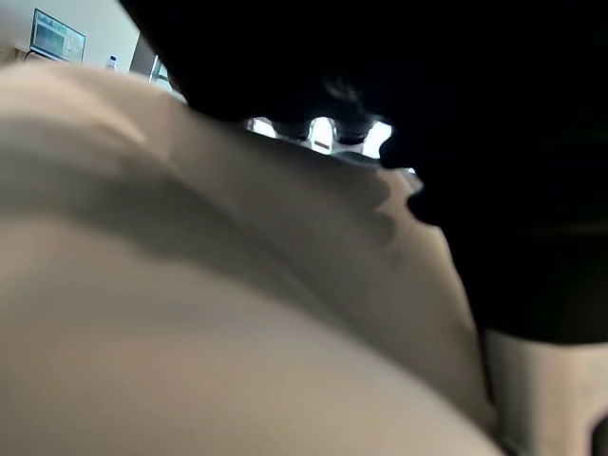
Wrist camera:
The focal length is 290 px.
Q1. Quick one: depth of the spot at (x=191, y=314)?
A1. around 6.2 cm

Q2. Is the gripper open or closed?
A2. It's unclear, because the dark shapes are too close and shadowed to tell.

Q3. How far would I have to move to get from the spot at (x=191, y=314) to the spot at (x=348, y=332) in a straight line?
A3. around 3.6 cm

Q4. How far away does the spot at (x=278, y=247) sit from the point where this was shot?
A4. around 7.8 cm

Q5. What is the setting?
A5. An indoor room

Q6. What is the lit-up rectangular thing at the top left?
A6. It looks like a computer screen.

